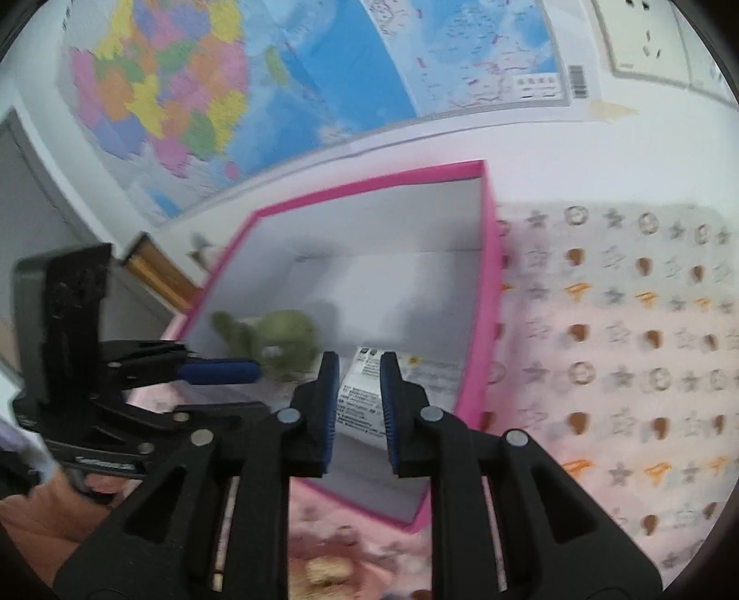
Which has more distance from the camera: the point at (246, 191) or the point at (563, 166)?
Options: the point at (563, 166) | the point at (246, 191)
the point at (246, 191)
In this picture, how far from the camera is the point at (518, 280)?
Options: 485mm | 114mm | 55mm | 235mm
235mm
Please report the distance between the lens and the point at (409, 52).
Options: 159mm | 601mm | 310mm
159mm
